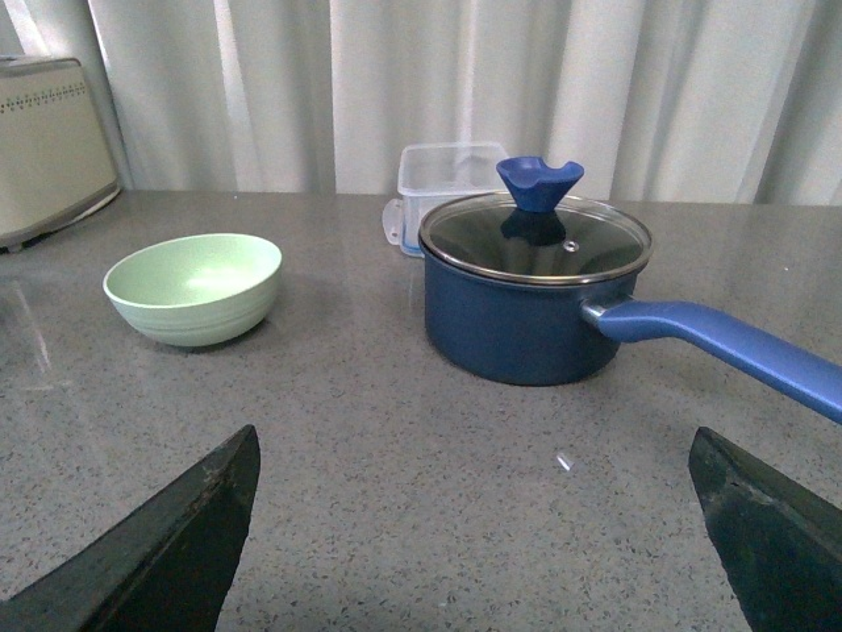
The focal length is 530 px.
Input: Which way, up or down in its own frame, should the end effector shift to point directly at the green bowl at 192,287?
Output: down
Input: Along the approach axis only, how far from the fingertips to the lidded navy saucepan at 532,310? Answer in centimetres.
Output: around 22.3 cm
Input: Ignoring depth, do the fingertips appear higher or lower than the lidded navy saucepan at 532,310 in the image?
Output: lower
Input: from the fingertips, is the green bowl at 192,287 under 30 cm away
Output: no
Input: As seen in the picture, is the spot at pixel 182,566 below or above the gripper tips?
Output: below
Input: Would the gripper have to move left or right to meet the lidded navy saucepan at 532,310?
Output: right
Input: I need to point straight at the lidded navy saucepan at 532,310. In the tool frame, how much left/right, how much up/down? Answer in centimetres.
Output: right: 6.3 cm, down: 9.4 cm
